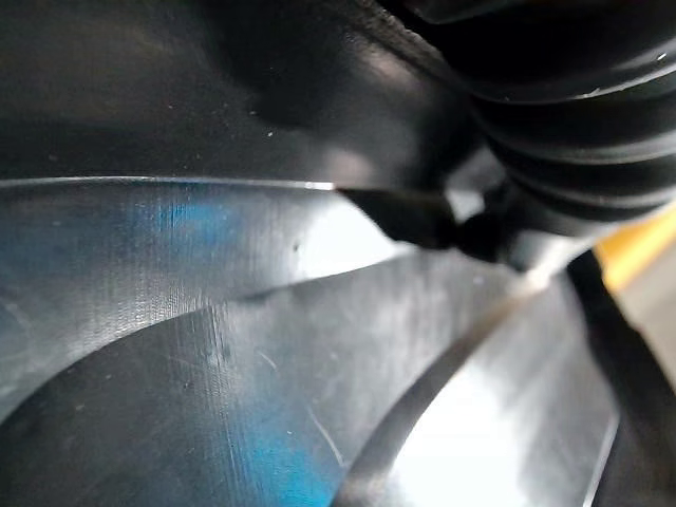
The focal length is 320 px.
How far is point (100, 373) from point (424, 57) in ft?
0.355

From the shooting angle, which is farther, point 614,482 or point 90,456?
point 614,482

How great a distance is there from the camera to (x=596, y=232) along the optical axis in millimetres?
90

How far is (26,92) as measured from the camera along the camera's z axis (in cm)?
6.1

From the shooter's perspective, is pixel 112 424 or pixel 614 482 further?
pixel 614 482

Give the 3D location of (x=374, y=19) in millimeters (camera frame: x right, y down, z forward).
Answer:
(5, -50, 66)

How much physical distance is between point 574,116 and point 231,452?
11.4 cm

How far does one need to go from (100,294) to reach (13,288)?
16 millimetres

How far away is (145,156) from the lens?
8.3cm

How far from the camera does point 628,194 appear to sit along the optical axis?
7.4 centimetres

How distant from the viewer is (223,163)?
0.092 metres

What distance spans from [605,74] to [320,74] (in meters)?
0.055

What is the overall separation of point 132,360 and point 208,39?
0.248ft

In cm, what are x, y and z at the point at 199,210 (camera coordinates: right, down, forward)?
(-4.4, -1.5, 9.4)

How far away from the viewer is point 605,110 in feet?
0.208

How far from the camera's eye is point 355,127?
9.2 cm

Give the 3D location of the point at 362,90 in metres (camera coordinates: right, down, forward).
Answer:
(0.004, -0.044, 0.081)

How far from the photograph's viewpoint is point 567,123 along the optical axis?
0.067 m

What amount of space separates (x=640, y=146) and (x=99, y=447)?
13.2 centimetres

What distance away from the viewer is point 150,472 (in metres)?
0.077
